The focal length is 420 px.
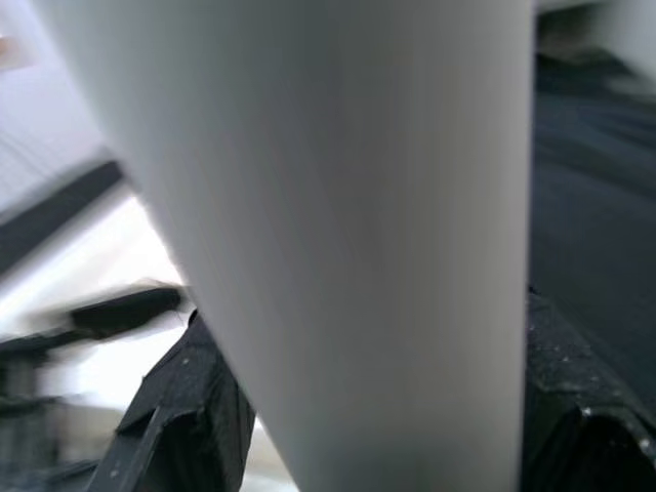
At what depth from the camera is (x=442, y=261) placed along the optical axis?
0.155ft

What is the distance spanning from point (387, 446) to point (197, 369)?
3.1cm

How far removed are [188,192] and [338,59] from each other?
0.074 feet

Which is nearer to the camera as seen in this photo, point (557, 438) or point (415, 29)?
point (415, 29)

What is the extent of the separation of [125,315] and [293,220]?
6.61 inches

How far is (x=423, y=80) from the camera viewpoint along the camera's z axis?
0.039 m

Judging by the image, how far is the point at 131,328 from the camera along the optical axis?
187 millimetres

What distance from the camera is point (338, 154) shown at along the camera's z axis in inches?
1.63

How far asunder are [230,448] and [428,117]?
0.189 ft

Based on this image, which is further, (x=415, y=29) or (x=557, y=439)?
(x=557, y=439)

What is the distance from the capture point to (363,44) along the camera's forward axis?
1.46 inches

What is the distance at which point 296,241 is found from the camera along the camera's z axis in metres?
0.046

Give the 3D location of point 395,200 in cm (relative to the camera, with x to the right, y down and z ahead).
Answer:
(0.7, -0.4, 4.3)

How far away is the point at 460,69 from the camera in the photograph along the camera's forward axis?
39 millimetres

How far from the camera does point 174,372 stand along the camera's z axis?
0.065 m

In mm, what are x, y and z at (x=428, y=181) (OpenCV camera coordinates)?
(10, -6, 43)

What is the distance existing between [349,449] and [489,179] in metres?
0.040

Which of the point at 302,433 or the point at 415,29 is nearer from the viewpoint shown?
the point at 415,29

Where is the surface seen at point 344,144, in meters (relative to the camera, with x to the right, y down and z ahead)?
(0.001, -0.009, 0.041)

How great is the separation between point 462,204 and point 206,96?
0.029 metres

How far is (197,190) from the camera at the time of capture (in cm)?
4.7
